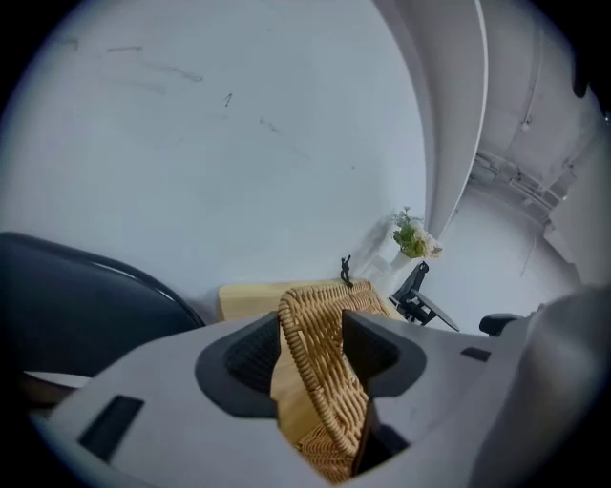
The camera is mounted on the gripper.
Q: Is the spot at (x=265, y=168) located more distant from the camera compared to the spot at (x=217, y=145)? Reply YES or NO.
A: YES
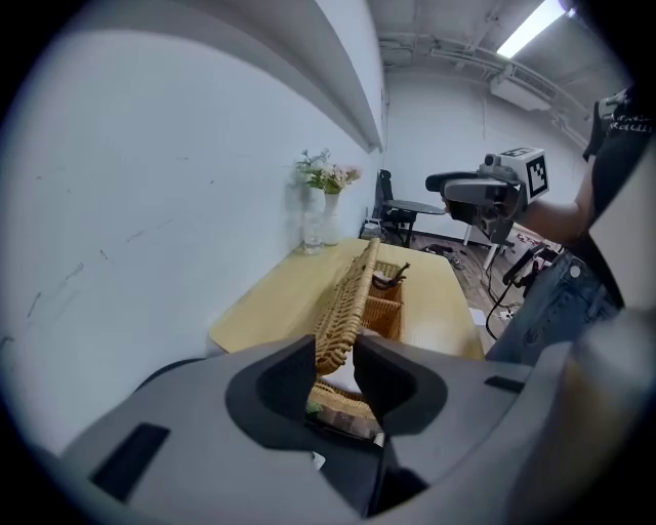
Q: Is the spot at (x=345, y=199) located more distant from the camera compared to the spot at (x=242, y=216)? Reply YES or NO.
A: YES
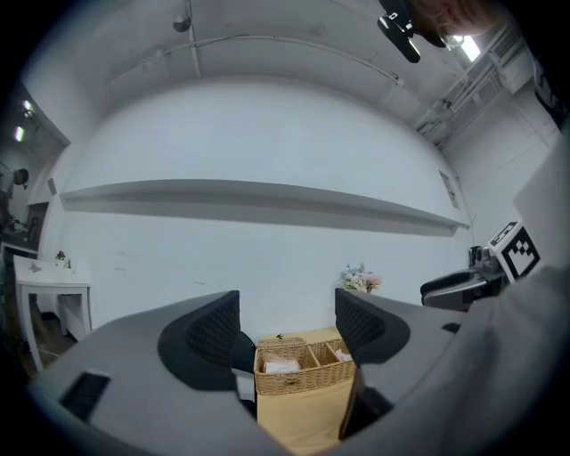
Q: Is the spot at (x=269, y=321) located more distant from the camera compared to the spot at (x=248, y=197)? Reply YES or NO.
A: NO
